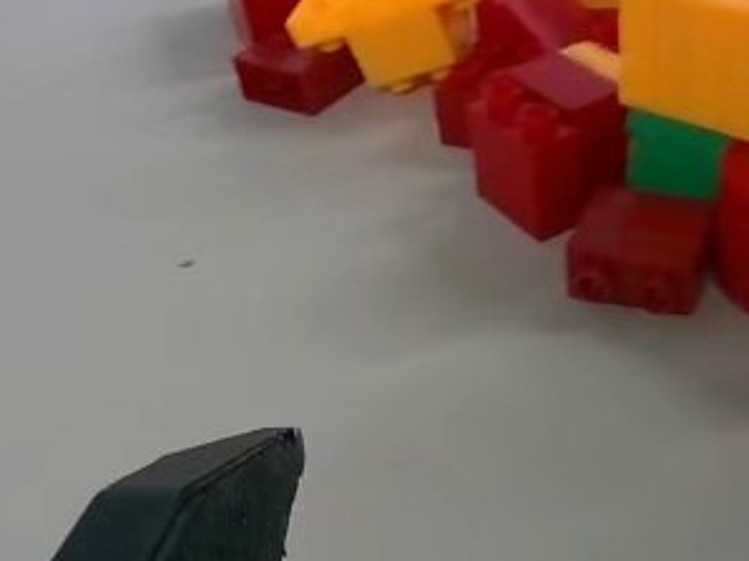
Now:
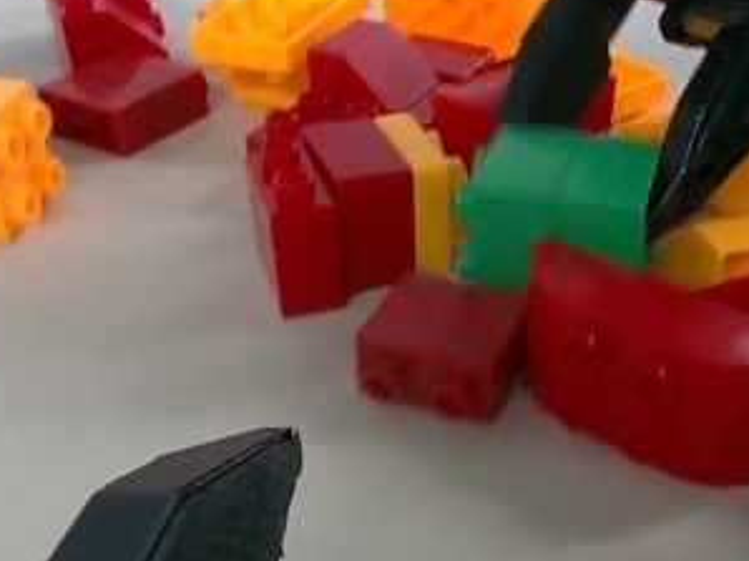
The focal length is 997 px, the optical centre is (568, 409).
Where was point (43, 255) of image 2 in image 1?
[246, 203]
